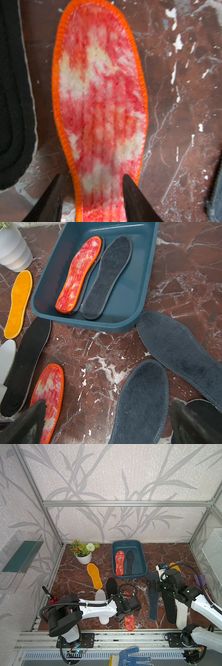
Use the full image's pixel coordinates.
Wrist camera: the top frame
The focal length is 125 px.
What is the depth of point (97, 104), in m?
0.095
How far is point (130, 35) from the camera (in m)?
0.095
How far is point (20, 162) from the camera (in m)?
0.083
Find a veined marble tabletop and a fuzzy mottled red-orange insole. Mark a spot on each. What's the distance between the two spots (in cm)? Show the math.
Veined marble tabletop: at (186, 95), depth ≈ 12.0 cm
Fuzzy mottled red-orange insole: at (99, 95), depth ≈ 9.5 cm
Offset across the image ≈ 8.5 cm
Depth offset = 12.0 − 9.5 = 2.5 cm
Distance = √(offset across the image² + depth offset²) = √(8.5² + 2.5²) = 8.9 cm
